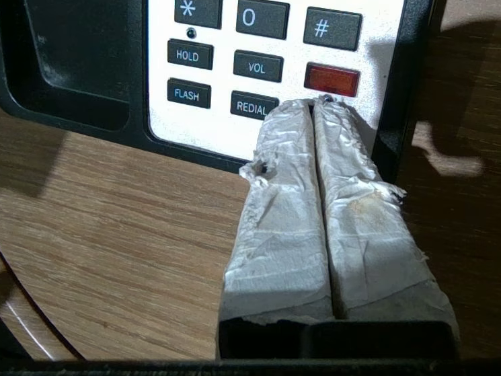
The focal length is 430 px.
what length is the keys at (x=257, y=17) around 1.4 centimetres
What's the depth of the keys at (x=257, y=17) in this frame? 11.6 centimetres from the camera.
